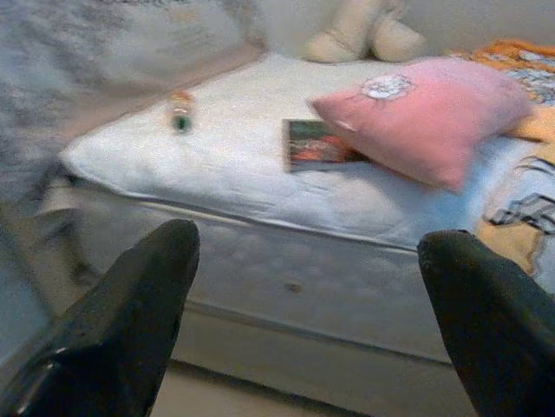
Question: Find the distance between the book at (316, 143) and the camera. Use metres.
Answer: 0.673 m

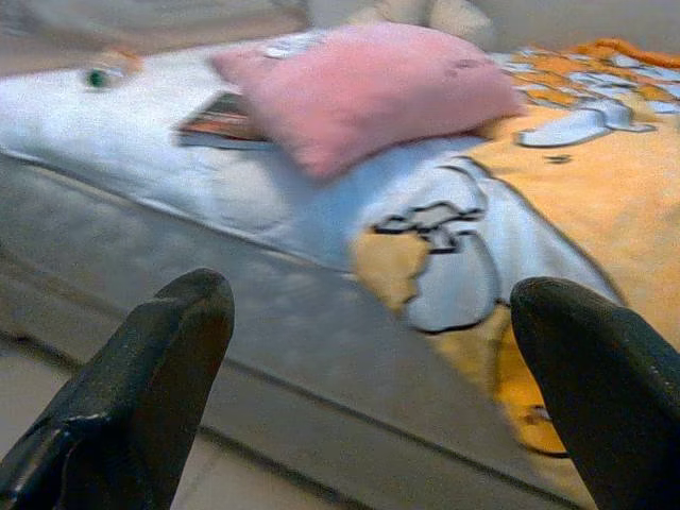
Question: Find the distance between the pillow at (366, 90) and the camera. Use metres.
Answer: 0.476 m

